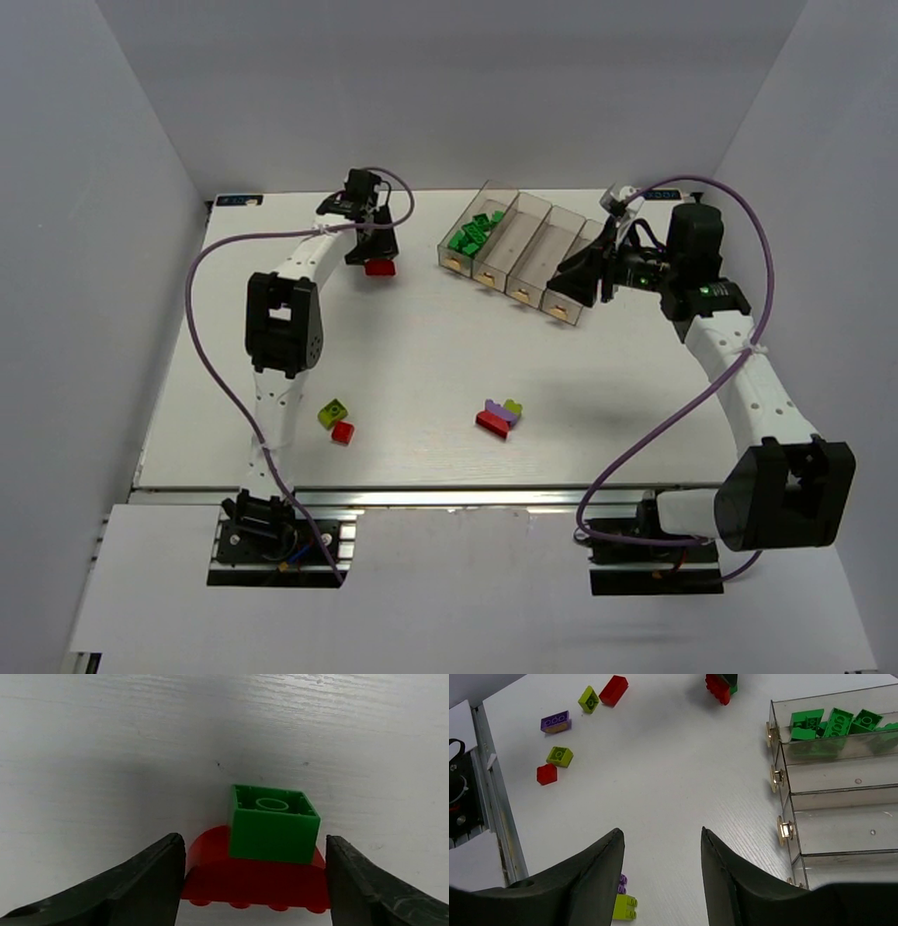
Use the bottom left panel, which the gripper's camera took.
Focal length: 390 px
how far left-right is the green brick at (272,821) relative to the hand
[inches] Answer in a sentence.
The lateral shift required before the jaws line up with the green brick at (272,821) is 0.3 inches to the right.
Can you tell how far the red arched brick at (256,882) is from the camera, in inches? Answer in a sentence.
From the lens, the red arched brick at (256,882) is about 5.6 inches away.
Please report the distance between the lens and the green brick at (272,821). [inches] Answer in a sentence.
Seen from the camera, the green brick at (272,821) lies at a depth of 5.2 inches.
